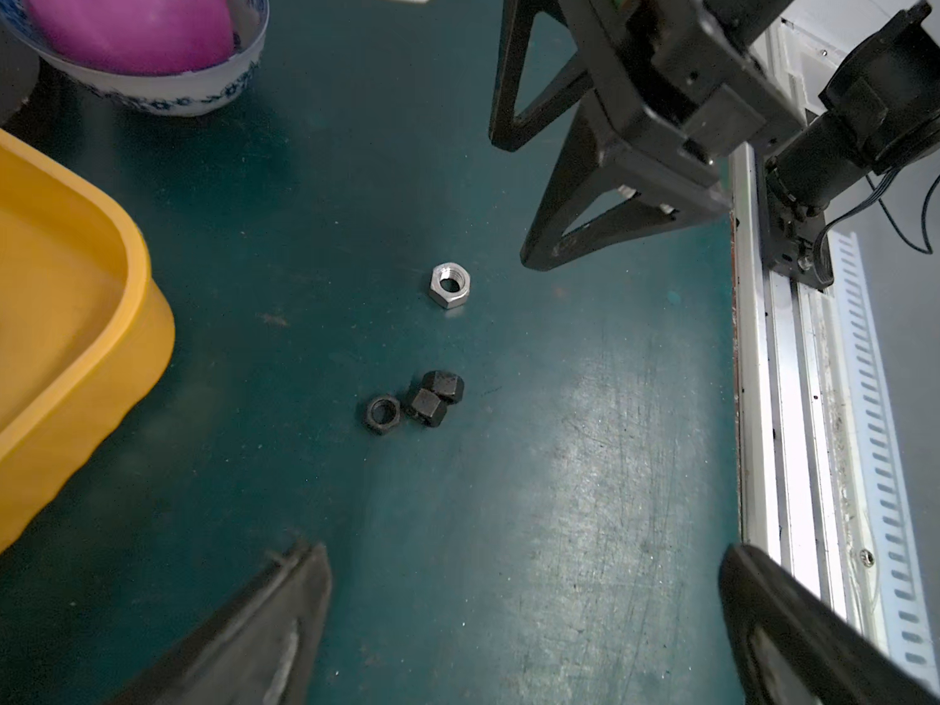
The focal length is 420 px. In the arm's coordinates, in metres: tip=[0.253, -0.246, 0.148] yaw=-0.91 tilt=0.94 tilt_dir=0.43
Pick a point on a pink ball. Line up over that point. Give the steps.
Pink ball: at (127, 19)
Spot straight below the gripper: (447, 555)
Offset right in the image ≈ -0.167 m
Offset up in the image ≈ 0.204 m
Image right, in the arm's axes = (cos(yaw), sin(yaw)) = (cos(-0.91), sin(-0.91)) = (0.614, -0.790)
Image up, in the arm's axes = (-sin(yaw), cos(yaw)) = (0.790, 0.614)
Move = offset right * image right + offset up * image up = -0.167 * (0.614, -0.790) + 0.204 * (0.790, 0.614) = (0.059, 0.257) m
Goal = tip + move = (0.253, -0.246) + (0.059, 0.257) = (0.312, 0.011) m
Distance to move = sqrt(0.059^2 + 0.257^2) = 0.264 m
Already lined up (within 0.02 m)? 0.264 >= 0.02, so no
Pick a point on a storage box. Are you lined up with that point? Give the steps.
Storage box: at (127, 247)
Spot straight below the gripper: (447, 555)
Offset right in the image ≈ -0.138 m
Offset up in the image ≈ 0.101 m
Image right, in the arm's axes = (cos(yaw), sin(yaw)) = (cos(-0.91), sin(-0.91)) = (0.614, -0.790)
Image up, in the arm's axes = (-sin(yaw), cos(yaw)) = (0.790, 0.614)
Move = offset right * image right + offset up * image up = -0.138 * (0.614, -0.790) + 0.101 * (0.790, 0.614) = (-0.005, 0.171) m
Goal = tip + move = (0.253, -0.246) + (-0.005, 0.171) = (0.248, -0.075) m
Distance to move = sqrt((-0.005)^2 + 0.171^2) = 0.171 m
Lined up (within 0.02 m)? 0.171 >= 0.02, so no
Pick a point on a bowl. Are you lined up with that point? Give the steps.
Bowl: at (242, 66)
Spot straight below the gripper: (447, 555)
Offset right in the image ≈ -0.134 m
Offset up in the image ≈ 0.224 m
Image right, in the arm's axes = (cos(yaw), sin(yaw)) = (cos(-0.91), sin(-0.91)) = (0.614, -0.790)
Image up, in the arm's axes = (-sin(yaw), cos(yaw)) = (0.790, 0.614)
Move = offset right * image right + offset up * image up = -0.134 * (0.614, -0.790) + 0.224 * (0.790, 0.614) = (0.095, 0.243) m
Goal = tip + move = (0.253, -0.246) + (0.095, 0.243) = (0.348, -0.003) m
Distance to move = sqrt(0.095^2 + 0.243^2) = 0.261 m
Lined up (within 0.02 m)? 0.261 >= 0.02, so no
